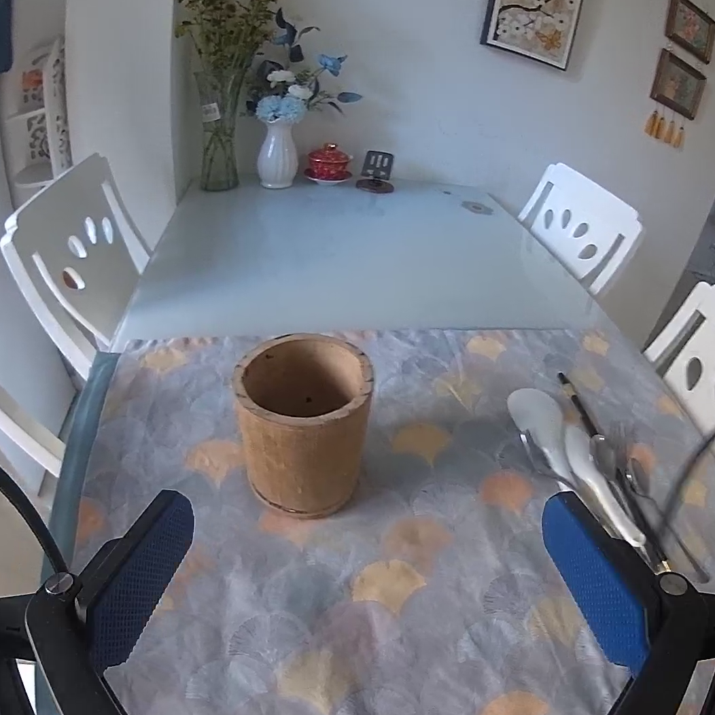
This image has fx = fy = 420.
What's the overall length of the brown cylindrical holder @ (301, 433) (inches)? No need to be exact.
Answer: Approx. 6 inches
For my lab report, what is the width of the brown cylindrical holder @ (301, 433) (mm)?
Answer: Approx. 90 millimetres
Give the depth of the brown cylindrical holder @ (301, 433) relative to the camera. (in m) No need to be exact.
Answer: Approx. 0.26 metres
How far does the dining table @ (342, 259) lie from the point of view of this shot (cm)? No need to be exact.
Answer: Approx. 67 centimetres
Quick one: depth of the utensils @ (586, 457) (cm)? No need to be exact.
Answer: Approx. 41 centimetres
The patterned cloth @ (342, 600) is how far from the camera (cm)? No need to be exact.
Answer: Approx. 29 centimetres
